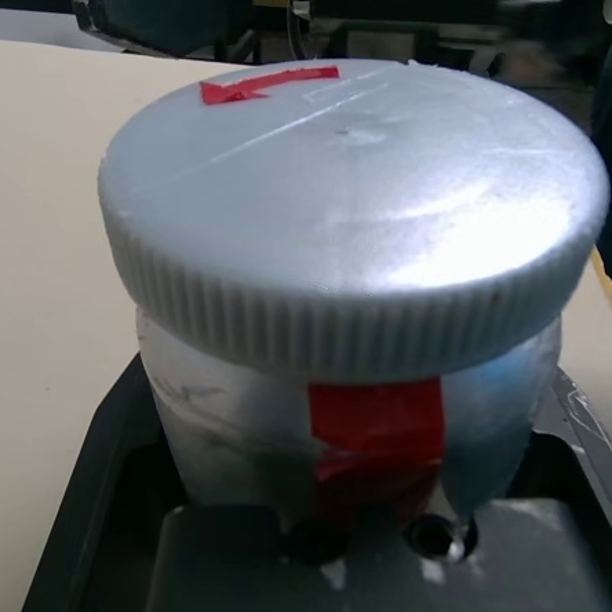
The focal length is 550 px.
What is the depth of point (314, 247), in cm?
5.5
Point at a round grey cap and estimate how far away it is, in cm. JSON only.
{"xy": [388, 222], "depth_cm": 5.7}
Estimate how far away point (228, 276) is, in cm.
5.3
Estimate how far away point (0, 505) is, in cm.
19.4
